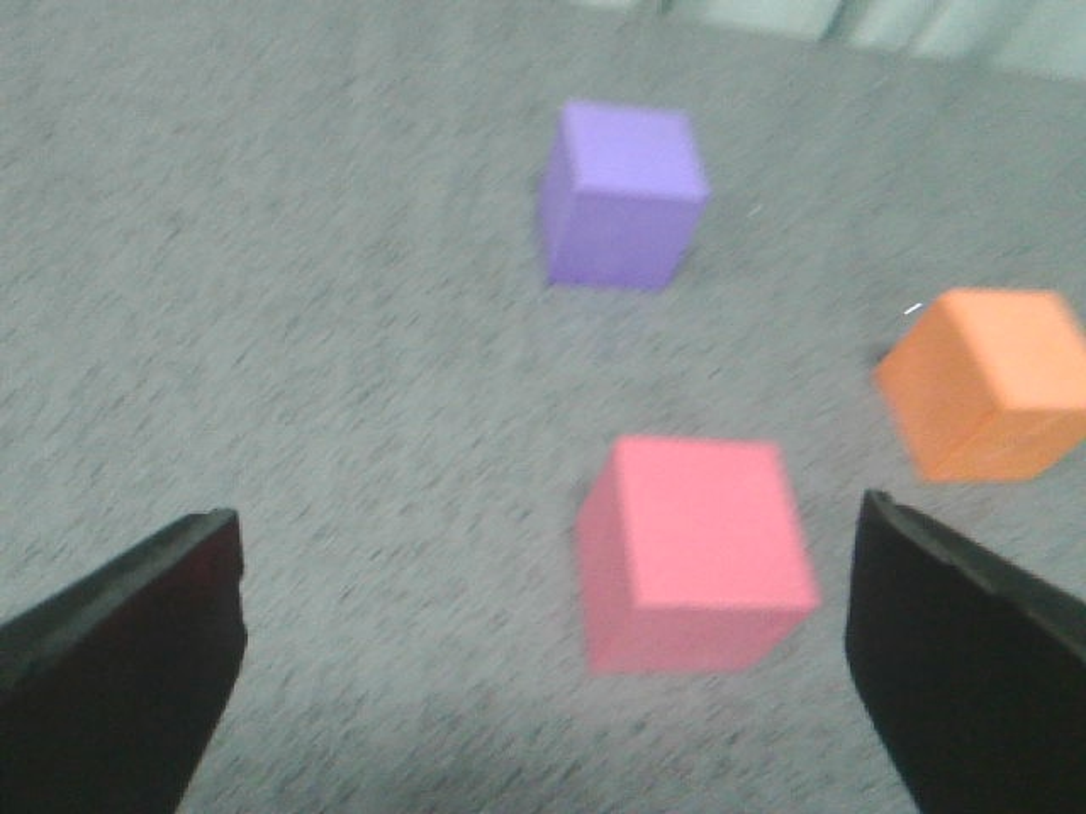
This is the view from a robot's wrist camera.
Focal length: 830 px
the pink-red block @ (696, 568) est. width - 81 millimetres
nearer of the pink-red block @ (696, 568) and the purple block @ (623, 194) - The pink-red block
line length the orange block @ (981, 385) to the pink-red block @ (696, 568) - 169 millimetres
